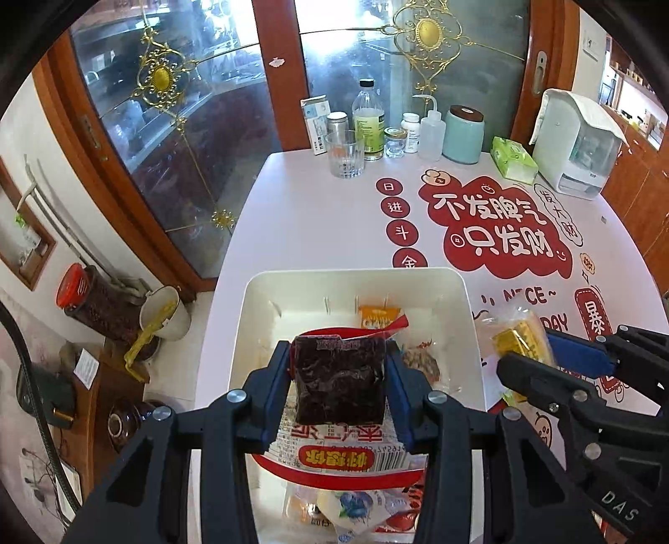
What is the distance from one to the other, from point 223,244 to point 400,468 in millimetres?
1055

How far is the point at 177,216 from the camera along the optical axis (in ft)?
2.760

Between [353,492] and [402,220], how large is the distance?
40.2 centimetres

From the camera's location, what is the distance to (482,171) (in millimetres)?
511

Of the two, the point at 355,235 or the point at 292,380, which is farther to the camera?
the point at 355,235

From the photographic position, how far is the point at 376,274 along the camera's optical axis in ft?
0.903

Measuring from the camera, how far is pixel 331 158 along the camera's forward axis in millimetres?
498

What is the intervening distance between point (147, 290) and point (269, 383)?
4.501 feet

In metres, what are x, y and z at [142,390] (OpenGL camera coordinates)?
(-0.956, -0.534, -0.949)

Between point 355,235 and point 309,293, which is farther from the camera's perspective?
point 355,235

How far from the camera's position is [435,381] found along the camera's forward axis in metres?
0.256

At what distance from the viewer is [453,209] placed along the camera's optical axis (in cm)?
43.8

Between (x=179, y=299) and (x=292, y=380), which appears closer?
(x=292, y=380)

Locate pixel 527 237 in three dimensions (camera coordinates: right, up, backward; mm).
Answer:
(378, 90, -388)

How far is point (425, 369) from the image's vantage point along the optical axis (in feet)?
0.845

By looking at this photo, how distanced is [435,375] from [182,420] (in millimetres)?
260

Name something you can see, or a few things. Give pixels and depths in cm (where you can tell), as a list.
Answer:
- white plastic bin (259, 318): 29.7 cm
- glass (345, 155)
- white appliance (579, 142)
- jar (96, 301)
- green tissue pack (512, 161): 45.6 cm
- teal canister (462, 134): 46.8 cm

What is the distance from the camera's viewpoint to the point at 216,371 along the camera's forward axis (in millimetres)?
306
